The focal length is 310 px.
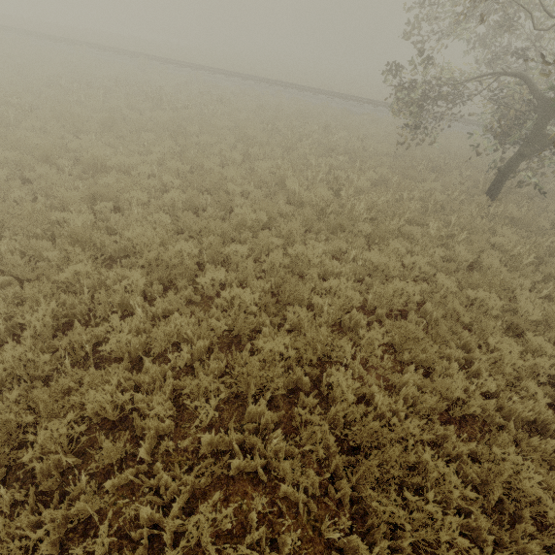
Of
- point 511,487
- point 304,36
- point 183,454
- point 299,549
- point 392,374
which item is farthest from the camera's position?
point 304,36

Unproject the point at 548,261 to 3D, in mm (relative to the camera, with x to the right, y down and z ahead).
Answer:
(7482, -424, 8647)

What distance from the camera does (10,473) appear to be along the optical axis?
10.7 feet

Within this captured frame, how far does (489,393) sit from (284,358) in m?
3.47

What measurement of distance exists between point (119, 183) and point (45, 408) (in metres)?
5.84

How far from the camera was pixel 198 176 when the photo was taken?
8.85 meters

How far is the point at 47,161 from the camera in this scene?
28.7 ft

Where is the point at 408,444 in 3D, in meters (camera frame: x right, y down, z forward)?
(1.61, 2.06, 3.76)

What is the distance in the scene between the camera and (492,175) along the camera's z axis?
44.8ft

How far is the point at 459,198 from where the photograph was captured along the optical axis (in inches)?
427

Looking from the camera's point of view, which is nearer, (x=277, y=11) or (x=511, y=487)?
(x=511, y=487)

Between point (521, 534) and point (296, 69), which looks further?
point (296, 69)

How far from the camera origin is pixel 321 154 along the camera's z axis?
41.6ft

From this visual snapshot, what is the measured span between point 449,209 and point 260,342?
28.9 ft

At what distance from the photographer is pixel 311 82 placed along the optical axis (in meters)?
30.7

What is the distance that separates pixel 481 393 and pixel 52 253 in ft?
25.6

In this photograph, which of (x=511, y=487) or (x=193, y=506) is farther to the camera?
(x=511, y=487)

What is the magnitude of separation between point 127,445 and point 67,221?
5.17 metres

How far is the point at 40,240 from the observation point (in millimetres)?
5625

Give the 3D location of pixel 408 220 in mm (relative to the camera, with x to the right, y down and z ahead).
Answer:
(3520, -1512, 8448)

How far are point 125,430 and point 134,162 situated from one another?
773 cm

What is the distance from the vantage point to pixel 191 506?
129 inches

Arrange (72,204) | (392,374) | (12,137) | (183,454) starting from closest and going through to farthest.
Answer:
(183,454), (392,374), (72,204), (12,137)
